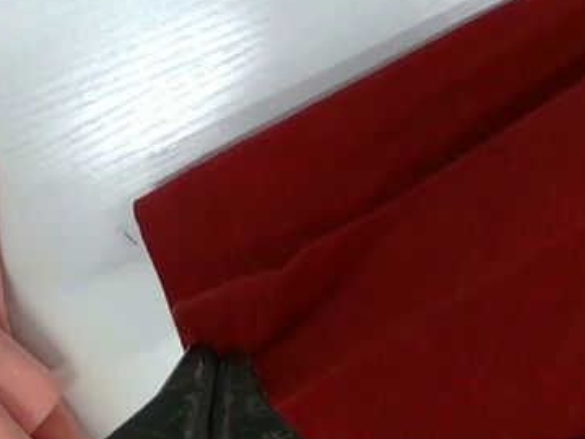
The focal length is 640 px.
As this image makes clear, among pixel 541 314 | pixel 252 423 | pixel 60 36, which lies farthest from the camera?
pixel 541 314

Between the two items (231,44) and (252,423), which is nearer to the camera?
(252,423)

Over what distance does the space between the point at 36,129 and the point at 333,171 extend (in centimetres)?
9.7

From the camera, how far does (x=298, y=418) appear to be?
0.22 metres

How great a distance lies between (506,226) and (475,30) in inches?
2.35

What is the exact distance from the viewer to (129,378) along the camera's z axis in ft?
0.76

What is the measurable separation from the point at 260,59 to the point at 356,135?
0.04 m

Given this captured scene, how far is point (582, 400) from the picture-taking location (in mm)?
228

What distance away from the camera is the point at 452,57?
197 mm

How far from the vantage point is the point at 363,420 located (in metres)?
0.22

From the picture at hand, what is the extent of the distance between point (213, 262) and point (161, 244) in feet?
0.06

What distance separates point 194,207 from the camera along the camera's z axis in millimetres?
206

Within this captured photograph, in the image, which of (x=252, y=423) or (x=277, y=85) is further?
(x=277, y=85)

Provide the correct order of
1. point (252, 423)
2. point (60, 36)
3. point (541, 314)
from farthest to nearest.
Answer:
point (541, 314), point (60, 36), point (252, 423)

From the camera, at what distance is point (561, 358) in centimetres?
22.3

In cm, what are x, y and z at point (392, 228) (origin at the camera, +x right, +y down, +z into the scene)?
(3.1, 0.3, 20.4)

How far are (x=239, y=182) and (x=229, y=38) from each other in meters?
0.04

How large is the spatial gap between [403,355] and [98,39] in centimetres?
14.2

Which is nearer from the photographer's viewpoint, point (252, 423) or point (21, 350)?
point (252, 423)

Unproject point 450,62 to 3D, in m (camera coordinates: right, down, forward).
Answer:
(0.047, -0.046, 0.197)

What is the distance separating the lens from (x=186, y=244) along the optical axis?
0.681 ft

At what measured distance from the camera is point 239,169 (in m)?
0.20

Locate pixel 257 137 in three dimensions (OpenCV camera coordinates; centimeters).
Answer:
(-1.1, -2.5, 20.3)
